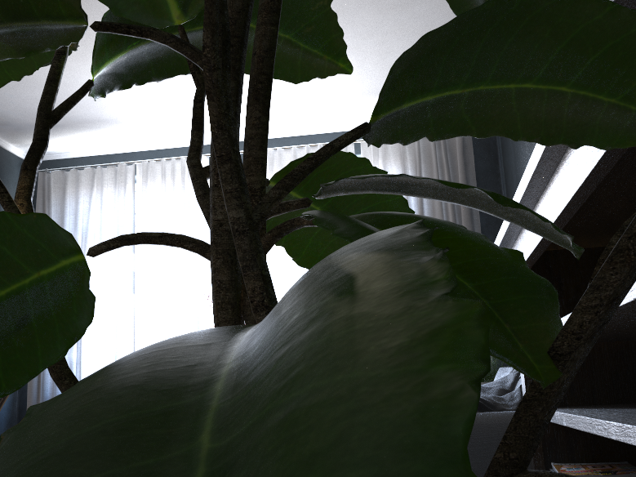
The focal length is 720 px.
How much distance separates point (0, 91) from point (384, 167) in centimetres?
304

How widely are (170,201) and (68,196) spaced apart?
98 cm

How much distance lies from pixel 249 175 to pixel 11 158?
22.0 feet

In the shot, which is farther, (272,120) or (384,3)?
(272,120)

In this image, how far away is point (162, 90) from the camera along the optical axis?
216 inches

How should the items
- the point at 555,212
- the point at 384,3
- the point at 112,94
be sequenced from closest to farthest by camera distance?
the point at 555,212 → the point at 384,3 → the point at 112,94

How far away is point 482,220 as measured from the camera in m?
6.04

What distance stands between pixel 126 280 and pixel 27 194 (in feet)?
19.6

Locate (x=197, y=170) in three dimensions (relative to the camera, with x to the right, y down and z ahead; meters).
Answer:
(-0.08, -0.04, 0.45)

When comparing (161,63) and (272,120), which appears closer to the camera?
(161,63)

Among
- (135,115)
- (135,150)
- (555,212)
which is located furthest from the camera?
(135,150)

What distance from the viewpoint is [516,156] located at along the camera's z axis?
5.11 metres

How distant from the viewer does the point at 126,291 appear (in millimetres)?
6249

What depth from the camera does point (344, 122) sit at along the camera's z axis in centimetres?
632

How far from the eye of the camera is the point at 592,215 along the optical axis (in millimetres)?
1970

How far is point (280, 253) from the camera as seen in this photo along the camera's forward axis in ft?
19.9

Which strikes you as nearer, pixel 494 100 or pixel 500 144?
pixel 494 100

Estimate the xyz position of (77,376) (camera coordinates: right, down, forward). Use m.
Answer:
(-2.02, 1.15, 6.12)

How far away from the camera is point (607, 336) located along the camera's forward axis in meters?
2.06

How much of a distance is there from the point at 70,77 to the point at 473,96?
5.26 meters

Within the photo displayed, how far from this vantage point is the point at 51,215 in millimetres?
6509

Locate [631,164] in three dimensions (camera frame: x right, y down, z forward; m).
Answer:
(0.66, -0.16, 1.52)

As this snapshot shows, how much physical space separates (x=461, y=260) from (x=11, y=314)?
0.76 feet
